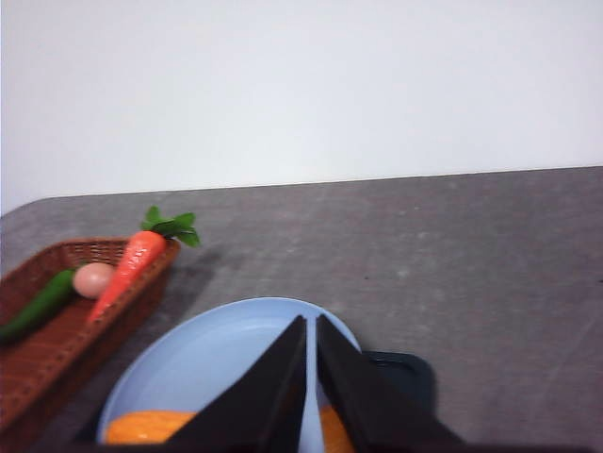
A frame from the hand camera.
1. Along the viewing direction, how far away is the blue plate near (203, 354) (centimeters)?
About 39.3 cm.
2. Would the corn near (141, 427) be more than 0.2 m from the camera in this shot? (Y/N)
Y.
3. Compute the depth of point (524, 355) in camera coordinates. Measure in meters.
I'd say 0.343 m.
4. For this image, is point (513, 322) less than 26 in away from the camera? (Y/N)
Y.
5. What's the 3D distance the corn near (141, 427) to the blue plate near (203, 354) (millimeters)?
About 105 mm, straight-line.
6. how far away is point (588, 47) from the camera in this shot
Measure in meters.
0.550 m from the camera.
